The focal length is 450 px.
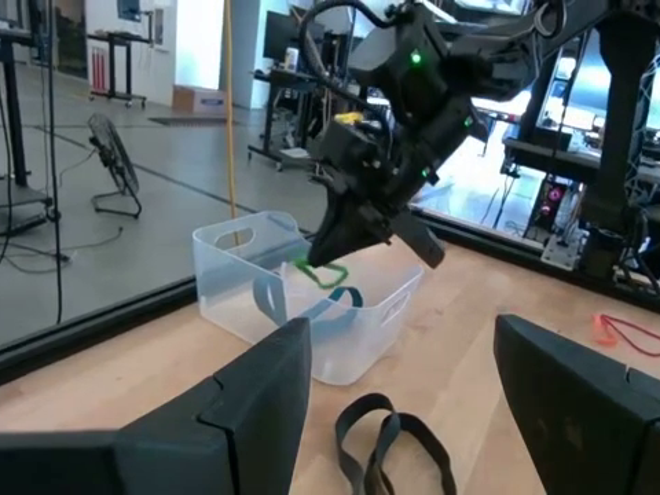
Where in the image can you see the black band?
[385,443]

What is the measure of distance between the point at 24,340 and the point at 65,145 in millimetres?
4371

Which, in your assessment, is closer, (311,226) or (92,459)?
(92,459)

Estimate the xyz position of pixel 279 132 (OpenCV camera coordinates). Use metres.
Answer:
(-0.555, -1.288, 5.062)

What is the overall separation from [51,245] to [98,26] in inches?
160.05

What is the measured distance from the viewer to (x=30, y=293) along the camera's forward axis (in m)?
1.901

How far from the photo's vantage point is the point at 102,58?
541.8cm

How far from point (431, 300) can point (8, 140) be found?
2.958 meters

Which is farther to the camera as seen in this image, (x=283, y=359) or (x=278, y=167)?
(x=278, y=167)

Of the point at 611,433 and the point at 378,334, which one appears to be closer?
the point at 611,433

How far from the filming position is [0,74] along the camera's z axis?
2511mm

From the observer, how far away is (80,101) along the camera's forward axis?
5.441 m

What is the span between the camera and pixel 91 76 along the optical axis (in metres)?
5.537

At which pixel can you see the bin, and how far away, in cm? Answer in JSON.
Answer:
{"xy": [246, 268], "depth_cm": 36.9}

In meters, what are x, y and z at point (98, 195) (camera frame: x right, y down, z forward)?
(-1.556, -0.347, 3.099)

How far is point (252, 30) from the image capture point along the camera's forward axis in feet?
15.447

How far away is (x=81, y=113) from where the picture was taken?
16.455 feet

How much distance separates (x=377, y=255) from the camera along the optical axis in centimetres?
65.7

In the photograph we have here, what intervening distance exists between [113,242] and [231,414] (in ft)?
8.753

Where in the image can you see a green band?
(326, 277)
